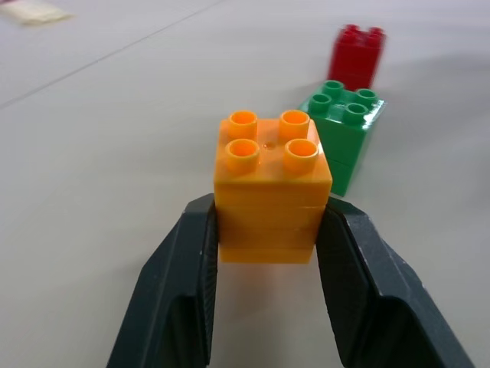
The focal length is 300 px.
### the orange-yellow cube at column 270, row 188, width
about 3.2 cm

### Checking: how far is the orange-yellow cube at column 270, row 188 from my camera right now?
about 8.2 cm

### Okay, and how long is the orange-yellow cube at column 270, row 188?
about 4.9 cm

